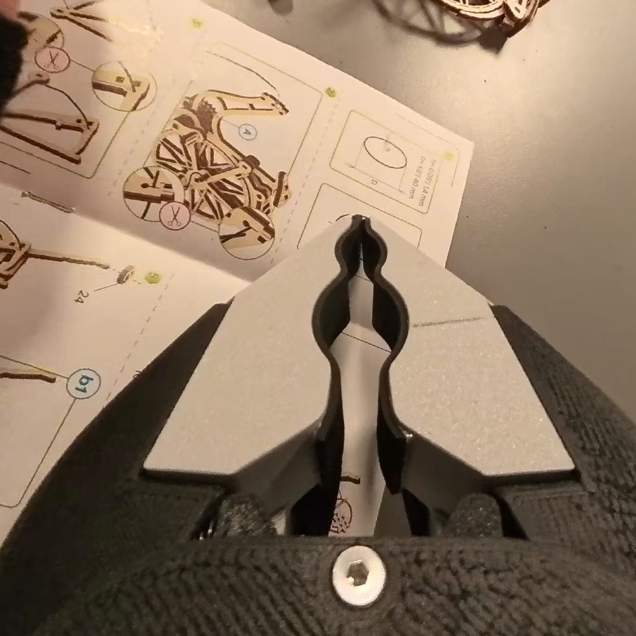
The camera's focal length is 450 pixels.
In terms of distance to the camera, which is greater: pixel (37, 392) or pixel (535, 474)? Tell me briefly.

Probably pixel (37, 392).

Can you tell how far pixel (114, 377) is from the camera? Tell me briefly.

Pixel (114, 377) sits about 13.2 cm away.

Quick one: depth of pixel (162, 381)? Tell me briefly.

It's roughly 8.4 cm from the lens.

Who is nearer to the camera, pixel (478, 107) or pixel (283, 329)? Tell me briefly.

Pixel (283, 329) is closer.

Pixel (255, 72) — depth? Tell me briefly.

Close to 15.8 cm.

